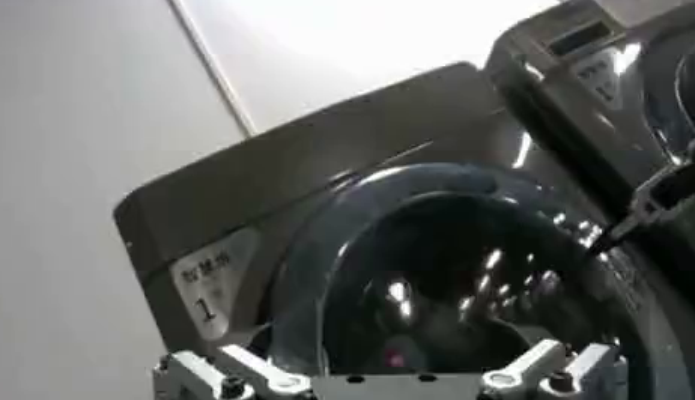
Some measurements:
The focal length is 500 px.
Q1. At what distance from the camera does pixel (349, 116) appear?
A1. 80.5 cm, roughly.

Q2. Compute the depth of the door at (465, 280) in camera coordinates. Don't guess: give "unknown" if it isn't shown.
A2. It's 70.4 cm away.

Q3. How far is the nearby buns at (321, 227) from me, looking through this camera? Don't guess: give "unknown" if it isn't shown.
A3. unknown

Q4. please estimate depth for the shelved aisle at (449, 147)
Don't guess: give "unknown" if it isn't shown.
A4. unknown

